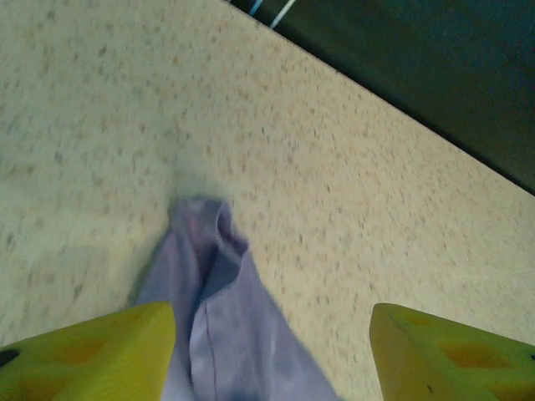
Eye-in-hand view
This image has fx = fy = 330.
Figure out the distance from the fingertips to the t-shirt located at (221, 310). Give it in millimetres. A rough figure will do. Number only.
93

